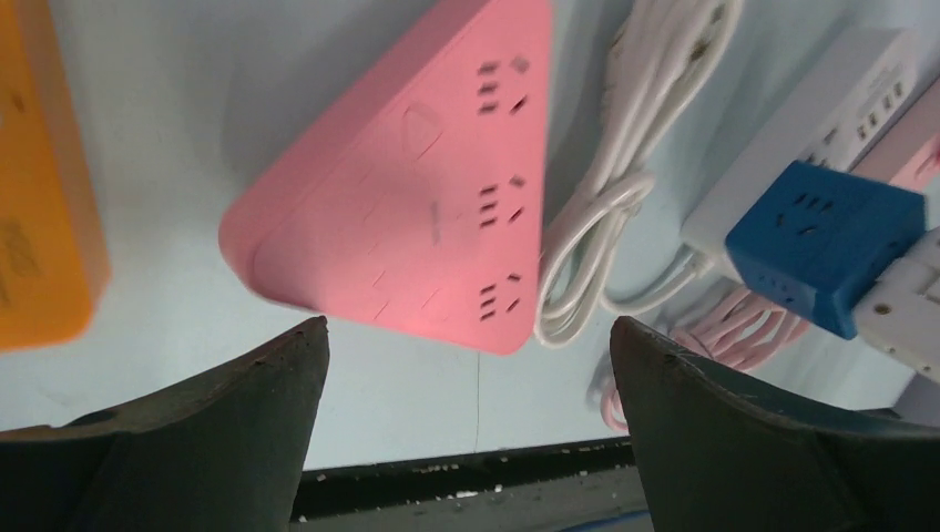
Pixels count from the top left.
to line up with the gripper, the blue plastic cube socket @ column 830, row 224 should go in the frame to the left.
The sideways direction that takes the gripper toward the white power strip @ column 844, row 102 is right.
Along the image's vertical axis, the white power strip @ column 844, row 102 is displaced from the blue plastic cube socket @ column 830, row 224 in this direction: up.
